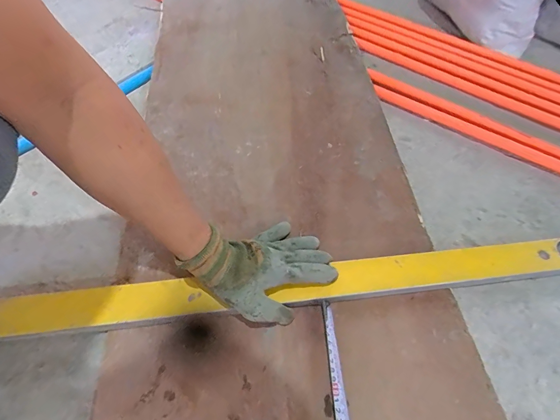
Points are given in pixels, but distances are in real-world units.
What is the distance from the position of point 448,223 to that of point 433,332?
0.19 meters

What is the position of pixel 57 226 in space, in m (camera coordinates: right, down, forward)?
(-0.337, 0.025, 0.494)

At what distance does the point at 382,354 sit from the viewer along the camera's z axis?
0.39 m

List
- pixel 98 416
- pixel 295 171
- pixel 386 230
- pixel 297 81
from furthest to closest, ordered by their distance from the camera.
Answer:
pixel 297 81, pixel 295 171, pixel 386 230, pixel 98 416

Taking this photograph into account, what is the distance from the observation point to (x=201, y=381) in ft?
1.22

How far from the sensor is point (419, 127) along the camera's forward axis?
641 millimetres

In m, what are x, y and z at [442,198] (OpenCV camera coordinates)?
(0.277, -0.019, 0.539)

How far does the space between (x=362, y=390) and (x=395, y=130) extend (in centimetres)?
47.0

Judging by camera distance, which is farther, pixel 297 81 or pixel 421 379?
pixel 297 81

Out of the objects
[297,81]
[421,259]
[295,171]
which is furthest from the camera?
[297,81]

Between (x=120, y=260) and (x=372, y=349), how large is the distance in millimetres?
357

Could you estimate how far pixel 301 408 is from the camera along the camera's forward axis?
355 millimetres

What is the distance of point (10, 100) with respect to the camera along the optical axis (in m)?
0.24

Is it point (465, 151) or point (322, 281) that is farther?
point (465, 151)

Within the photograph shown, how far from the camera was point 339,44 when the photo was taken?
0.75 m

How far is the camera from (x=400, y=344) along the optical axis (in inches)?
15.64

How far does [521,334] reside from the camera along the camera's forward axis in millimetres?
412

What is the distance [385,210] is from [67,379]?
18.67 inches

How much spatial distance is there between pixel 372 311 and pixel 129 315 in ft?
1.00

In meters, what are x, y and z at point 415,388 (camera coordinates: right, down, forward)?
(0.158, 0.209, 0.371)

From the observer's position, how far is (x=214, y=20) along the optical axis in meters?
0.80

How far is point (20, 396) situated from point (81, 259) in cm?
16.8

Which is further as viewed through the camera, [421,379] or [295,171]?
[295,171]
